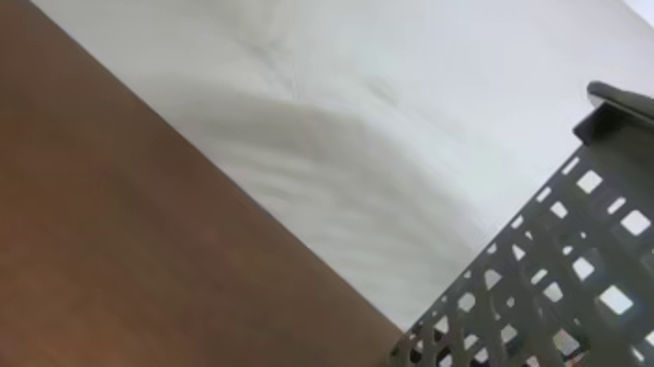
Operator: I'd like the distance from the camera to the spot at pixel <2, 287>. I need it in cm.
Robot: About 31 cm from the camera.
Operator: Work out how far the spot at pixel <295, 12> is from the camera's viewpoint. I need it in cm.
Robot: It's 60 cm away.
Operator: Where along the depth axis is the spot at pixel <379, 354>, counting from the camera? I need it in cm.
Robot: I'd estimate 58 cm.
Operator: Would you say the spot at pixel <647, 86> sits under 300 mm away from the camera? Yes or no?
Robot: no
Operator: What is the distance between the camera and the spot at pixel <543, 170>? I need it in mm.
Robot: About 608 mm.
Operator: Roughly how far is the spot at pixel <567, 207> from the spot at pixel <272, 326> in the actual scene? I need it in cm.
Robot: Around 25 cm, point to point.
